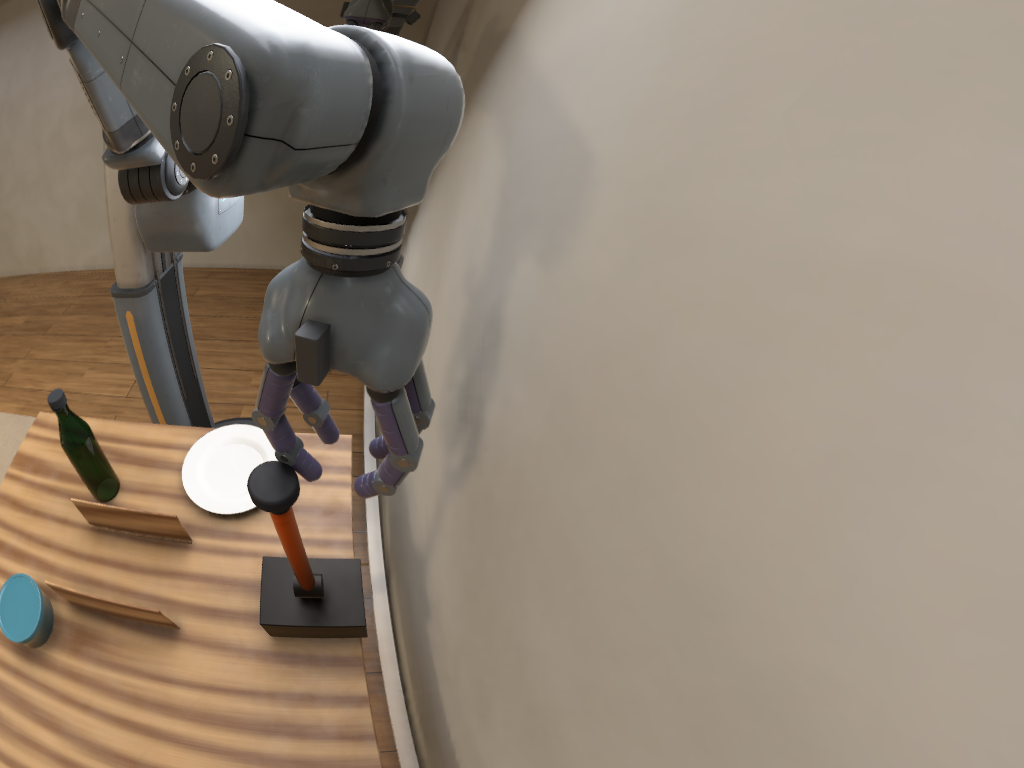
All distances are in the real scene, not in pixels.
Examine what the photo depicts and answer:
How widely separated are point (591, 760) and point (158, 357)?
108.2 cm

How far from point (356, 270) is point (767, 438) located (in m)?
0.193

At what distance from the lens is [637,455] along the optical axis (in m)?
0.130

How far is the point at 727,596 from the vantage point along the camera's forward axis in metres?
0.087

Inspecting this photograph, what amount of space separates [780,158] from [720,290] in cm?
4.1

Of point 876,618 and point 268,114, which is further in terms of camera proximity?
point 268,114

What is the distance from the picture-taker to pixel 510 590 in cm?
22.5

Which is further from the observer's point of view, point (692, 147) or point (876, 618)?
point (692, 147)

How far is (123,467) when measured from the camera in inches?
18.29

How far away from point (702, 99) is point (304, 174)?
0.142 meters

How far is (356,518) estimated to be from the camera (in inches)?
57.17

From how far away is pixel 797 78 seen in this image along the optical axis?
0.206 ft

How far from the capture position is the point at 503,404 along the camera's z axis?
9.85 inches

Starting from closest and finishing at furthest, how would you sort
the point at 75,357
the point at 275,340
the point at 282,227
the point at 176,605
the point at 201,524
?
the point at 275,340
the point at 176,605
the point at 201,524
the point at 75,357
the point at 282,227

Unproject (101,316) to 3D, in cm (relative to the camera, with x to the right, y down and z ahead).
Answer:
(-292.0, -48.0, 171.7)

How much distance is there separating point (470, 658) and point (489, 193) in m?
0.408

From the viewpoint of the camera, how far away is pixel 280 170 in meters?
0.106

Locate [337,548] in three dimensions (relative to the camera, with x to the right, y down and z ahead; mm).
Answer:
(-268, 253, 536)

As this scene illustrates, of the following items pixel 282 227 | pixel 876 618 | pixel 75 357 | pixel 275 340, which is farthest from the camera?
pixel 282 227

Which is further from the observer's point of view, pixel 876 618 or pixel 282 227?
pixel 282 227

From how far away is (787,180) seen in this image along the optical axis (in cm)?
7.4

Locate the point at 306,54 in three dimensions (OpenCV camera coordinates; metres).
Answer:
(-0.064, -0.102, 0.081)

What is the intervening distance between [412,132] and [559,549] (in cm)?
20.0
